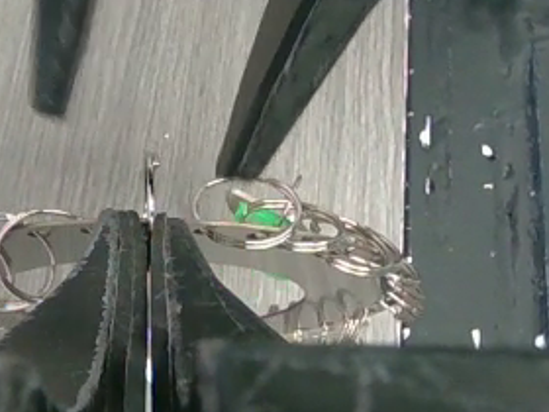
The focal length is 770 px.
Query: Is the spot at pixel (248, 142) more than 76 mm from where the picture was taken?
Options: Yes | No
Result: Yes
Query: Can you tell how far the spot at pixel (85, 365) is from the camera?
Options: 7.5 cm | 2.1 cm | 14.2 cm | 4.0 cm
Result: 7.5 cm
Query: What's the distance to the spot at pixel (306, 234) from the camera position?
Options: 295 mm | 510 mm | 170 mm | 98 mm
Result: 170 mm
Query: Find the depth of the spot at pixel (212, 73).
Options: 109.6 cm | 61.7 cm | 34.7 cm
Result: 34.7 cm
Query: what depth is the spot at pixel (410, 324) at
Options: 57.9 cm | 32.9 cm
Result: 32.9 cm
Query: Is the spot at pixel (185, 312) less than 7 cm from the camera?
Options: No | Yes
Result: No
